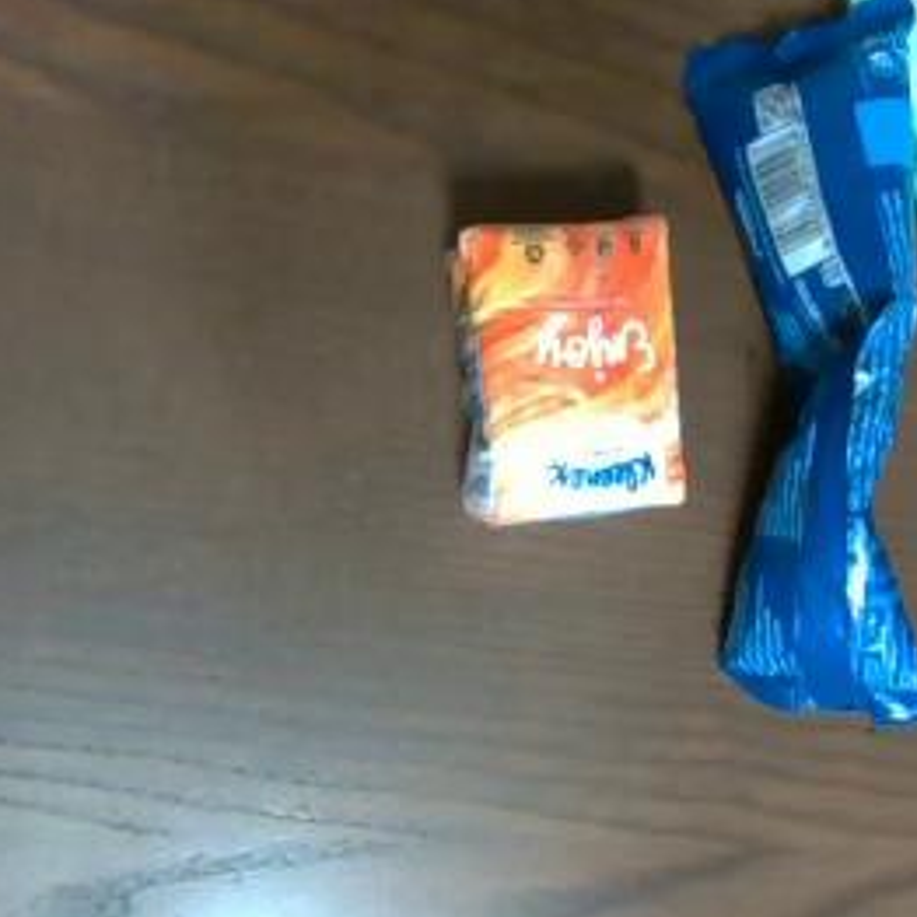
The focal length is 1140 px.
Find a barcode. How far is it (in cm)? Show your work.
Location: (785, 169)
Opposite edges: (773, 134), (811, 268)
Size in the image = √((811 − 773)² + (268 − 134)²) = 139 px
Physical size ≈ 3.6 cm
Distance = focal length × physical size / size in the image = 1140 × 3.6 / 139 = 29.5 cm
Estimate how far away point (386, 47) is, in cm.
29.0
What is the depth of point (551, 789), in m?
0.327
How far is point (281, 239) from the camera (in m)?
0.290
